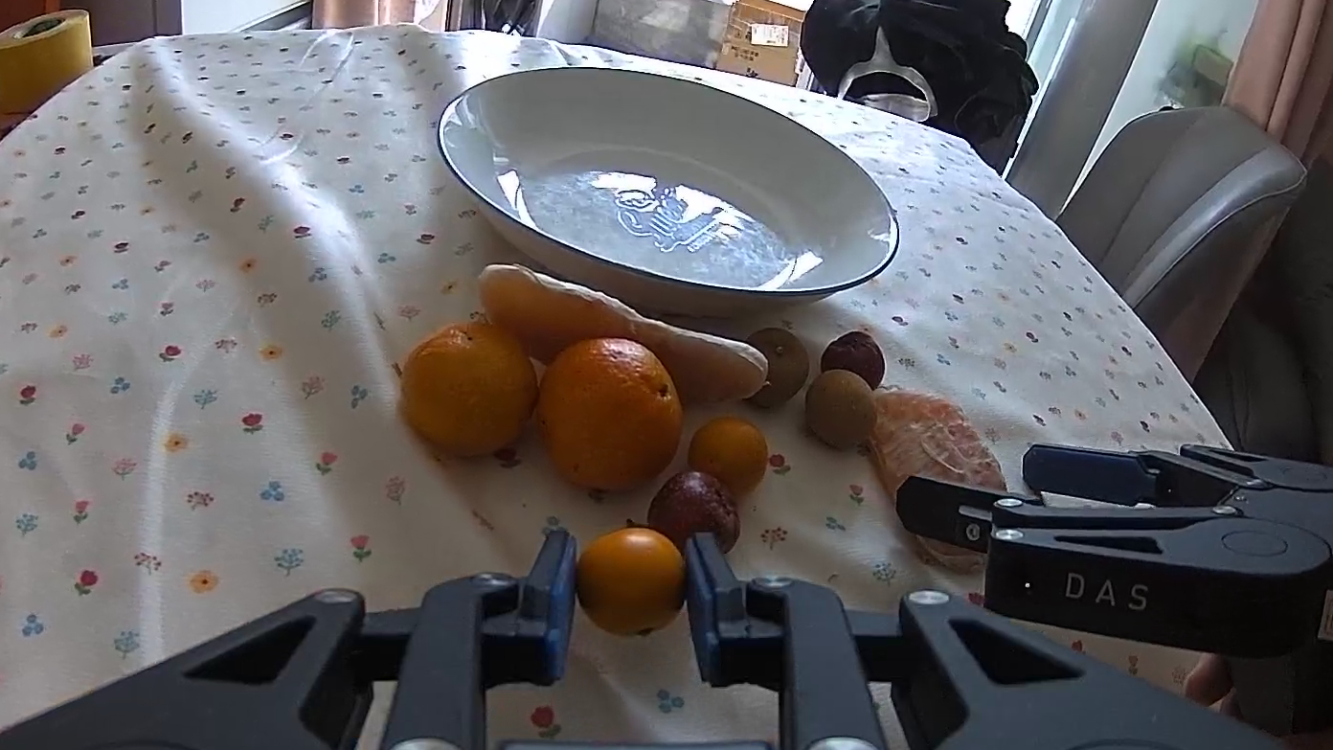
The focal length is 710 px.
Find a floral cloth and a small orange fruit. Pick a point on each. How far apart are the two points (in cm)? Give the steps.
Floral cloth: at (145, 331), depth ≈ 20.8 cm
Small orange fruit: at (469, 383), depth ≈ 19.0 cm
Gap in the image plane ≈ 12.9 cm
Depth gap = 20.8 − 19.0 = 1.8 cm
Total distance = √(gap in the image plane² + depth gap²) = √(12.9² + 1.8²) = 13.0 cm
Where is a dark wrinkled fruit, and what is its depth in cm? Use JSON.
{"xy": [852, 352], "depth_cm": 25.6}
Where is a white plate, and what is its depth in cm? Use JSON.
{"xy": [666, 193], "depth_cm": 34.2}
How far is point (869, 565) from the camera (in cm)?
20.5
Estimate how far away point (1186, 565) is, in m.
0.115
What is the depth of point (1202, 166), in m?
0.860
